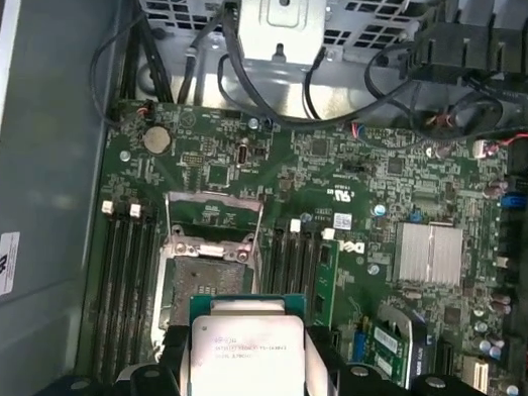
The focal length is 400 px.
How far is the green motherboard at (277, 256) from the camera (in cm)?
29.8
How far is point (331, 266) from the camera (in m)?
0.268
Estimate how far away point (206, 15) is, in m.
0.293
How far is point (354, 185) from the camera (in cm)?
30.1
